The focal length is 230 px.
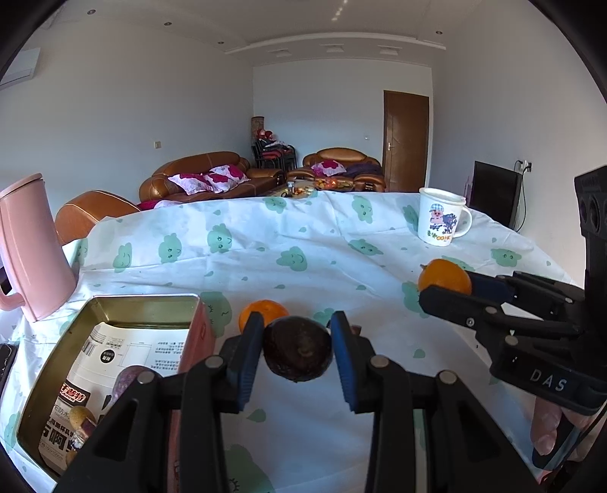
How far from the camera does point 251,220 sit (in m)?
0.408

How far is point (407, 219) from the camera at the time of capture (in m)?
0.458

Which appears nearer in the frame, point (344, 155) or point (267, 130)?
point (344, 155)

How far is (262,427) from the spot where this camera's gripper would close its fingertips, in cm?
8.7

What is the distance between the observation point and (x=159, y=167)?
7.745 ft

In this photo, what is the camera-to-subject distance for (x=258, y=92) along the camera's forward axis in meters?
3.874

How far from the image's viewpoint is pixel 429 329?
0.680 ft

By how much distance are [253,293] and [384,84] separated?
4715 mm

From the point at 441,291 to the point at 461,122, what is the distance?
3.649 meters

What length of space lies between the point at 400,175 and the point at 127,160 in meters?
4.373

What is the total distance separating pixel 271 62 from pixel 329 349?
5.220 metres

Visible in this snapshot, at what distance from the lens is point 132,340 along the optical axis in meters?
0.191

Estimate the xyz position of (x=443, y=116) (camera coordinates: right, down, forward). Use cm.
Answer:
(244.8, -239.8, 275.0)

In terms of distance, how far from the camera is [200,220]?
15.42 inches

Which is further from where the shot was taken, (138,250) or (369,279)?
(138,250)

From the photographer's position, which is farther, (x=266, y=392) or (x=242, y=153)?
(x=242, y=153)

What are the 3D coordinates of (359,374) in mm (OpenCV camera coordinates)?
(22, 41, 73)

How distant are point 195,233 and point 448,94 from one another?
4124mm

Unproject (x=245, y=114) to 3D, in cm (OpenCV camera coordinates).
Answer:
(-101.0, -286.3, 385.3)

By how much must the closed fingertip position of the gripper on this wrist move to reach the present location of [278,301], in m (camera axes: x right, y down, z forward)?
(-0.021, 0.013, 0.131)

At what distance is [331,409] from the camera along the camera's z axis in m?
0.145

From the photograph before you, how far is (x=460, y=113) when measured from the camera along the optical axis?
2173mm

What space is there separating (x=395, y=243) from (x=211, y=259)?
12.54 inches

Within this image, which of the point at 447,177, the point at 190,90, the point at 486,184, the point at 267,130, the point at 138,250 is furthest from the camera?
the point at 267,130

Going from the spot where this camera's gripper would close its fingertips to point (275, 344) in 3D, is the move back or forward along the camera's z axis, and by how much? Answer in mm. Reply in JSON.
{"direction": "back", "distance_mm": 23}

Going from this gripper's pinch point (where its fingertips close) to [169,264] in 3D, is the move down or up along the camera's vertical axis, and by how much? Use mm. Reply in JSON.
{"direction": "up", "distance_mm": 26}

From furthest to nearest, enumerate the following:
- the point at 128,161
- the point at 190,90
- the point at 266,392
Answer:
the point at 190,90 > the point at 128,161 > the point at 266,392
